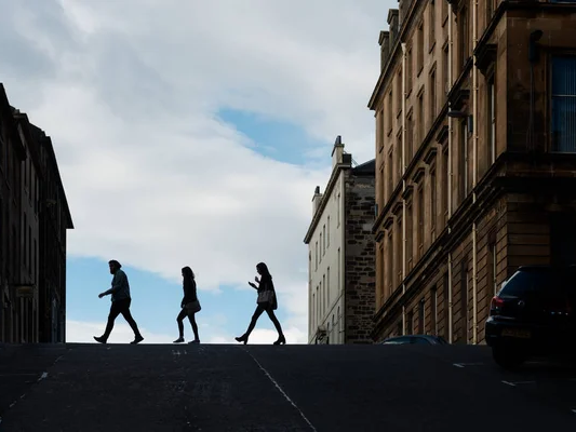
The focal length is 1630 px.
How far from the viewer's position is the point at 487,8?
1964 inches

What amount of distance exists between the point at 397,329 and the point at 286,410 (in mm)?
46330

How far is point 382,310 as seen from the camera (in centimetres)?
6893

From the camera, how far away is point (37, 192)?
2984 inches

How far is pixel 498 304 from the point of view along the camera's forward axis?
2540 cm

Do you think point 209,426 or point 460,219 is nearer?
point 209,426

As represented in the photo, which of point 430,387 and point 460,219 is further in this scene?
point 460,219

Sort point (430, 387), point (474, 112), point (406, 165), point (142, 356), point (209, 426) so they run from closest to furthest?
1. point (209, 426)
2. point (430, 387)
3. point (142, 356)
4. point (474, 112)
5. point (406, 165)

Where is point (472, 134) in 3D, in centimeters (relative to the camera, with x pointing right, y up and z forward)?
(573, 253, 5058)

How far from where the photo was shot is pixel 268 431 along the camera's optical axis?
703 inches

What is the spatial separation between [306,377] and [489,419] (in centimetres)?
512

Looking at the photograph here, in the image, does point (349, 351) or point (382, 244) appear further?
point (382, 244)

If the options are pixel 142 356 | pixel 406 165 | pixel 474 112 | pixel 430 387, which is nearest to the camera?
pixel 430 387

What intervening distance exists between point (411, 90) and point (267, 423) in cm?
4731

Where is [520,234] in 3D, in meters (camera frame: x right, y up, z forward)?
(6.49, -0.53, 45.61)

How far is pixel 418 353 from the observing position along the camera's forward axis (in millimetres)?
28446

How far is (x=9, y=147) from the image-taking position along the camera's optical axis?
2533 inches

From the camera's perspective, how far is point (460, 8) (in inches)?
2112

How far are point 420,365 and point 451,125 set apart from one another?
1150 inches

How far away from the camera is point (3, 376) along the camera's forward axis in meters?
23.9

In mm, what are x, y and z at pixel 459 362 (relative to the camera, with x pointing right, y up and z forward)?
(2826, -2408, 26835)

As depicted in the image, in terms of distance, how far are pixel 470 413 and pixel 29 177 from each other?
54.2 m

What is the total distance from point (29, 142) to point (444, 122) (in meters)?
22.0
